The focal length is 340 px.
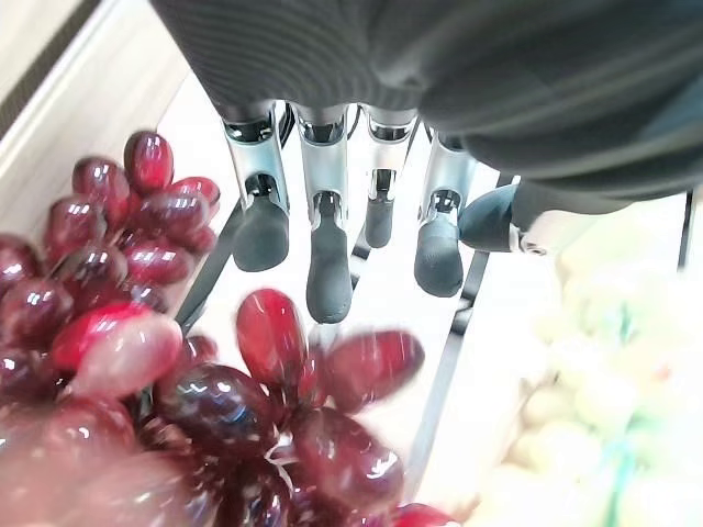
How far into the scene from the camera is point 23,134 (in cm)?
12.4

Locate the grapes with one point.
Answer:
[219,406]

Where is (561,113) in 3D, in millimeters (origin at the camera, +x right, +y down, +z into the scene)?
(28, -24, 48)

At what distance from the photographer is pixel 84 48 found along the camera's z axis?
0.133 m

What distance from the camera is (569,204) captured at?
8.2 cm

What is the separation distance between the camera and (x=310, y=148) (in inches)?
4.81

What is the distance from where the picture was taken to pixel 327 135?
117 mm

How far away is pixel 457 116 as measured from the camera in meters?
0.058

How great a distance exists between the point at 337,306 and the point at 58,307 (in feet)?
0.318

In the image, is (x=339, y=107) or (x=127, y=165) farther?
(x=127, y=165)

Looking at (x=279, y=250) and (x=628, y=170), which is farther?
(x=279, y=250)

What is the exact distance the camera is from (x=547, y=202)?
3.36 inches

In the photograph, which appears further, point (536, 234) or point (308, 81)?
point (536, 234)

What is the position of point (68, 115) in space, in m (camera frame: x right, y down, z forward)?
(-0.116, -0.068, 0.138)

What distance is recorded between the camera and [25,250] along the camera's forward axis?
13.3 centimetres

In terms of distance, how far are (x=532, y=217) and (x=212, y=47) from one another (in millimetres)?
84

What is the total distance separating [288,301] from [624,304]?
0.196 metres
